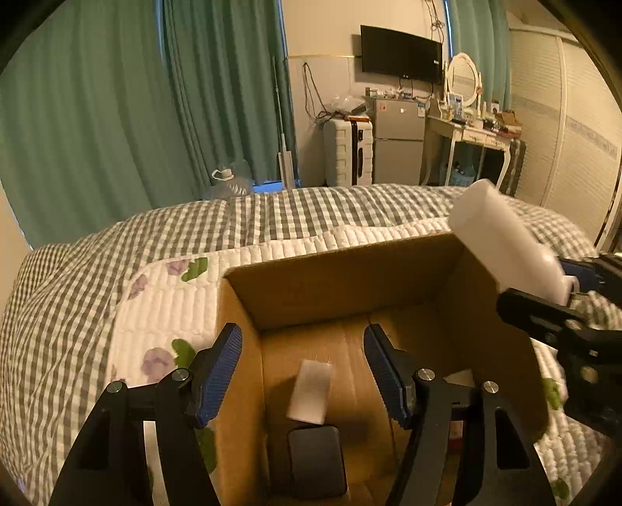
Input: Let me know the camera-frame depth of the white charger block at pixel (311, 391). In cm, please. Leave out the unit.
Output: 16.7
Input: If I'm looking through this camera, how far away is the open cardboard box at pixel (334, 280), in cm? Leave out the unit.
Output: 19.6
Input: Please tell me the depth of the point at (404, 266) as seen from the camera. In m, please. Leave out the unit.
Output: 0.195
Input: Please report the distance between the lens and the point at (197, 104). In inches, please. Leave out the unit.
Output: 57.8
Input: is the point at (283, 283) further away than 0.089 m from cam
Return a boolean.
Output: True
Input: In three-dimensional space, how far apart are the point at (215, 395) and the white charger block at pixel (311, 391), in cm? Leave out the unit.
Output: 11.1
